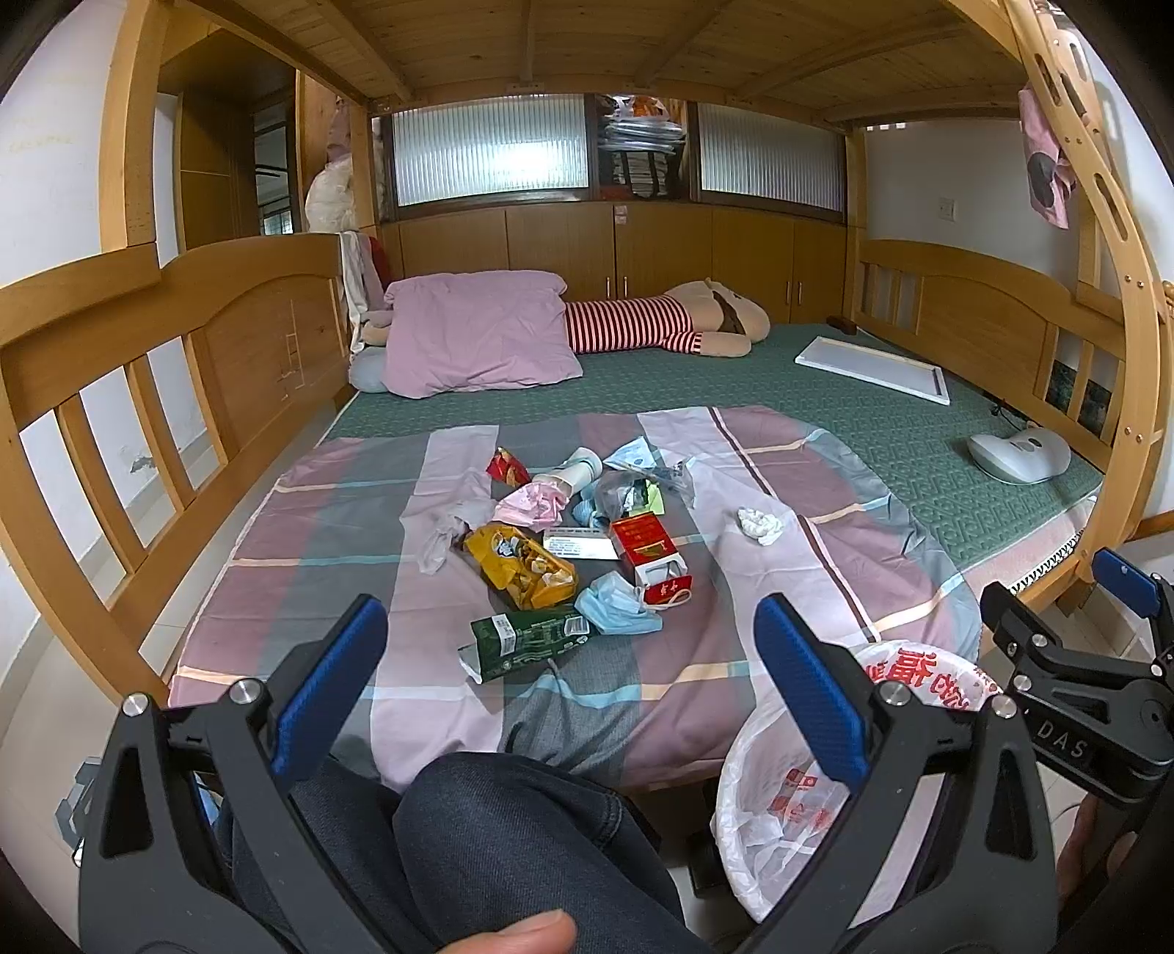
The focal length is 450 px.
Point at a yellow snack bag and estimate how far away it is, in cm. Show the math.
Location: (522, 566)
Edges: (501, 591), (536, 540)
Apparent size = √((536 - 501)² + (591 - 540)²) = 62 px
True size ≈ 6.5 cm
Distance = focal length × true size / apparent size = 450 × 6.5 / 62 = 47.2 cm
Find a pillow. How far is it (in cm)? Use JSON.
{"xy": [478, 338], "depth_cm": 108.2}
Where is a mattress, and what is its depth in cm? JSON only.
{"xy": [844, 412], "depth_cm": 88.3}
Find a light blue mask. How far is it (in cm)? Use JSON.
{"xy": [617, 613], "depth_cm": 41.8}
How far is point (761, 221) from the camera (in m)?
1.47
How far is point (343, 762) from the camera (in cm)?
30.2
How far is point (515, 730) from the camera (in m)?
0.34
